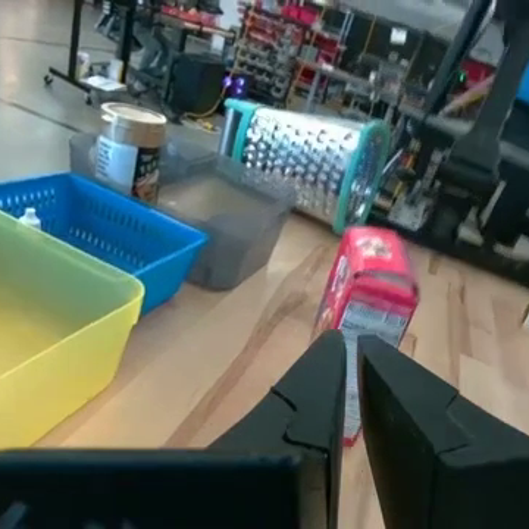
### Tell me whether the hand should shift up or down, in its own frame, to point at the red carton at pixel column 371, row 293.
Down.

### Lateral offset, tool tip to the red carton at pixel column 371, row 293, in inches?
1.0 in right.

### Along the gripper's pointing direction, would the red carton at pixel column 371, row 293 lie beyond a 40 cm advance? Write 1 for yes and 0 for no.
0

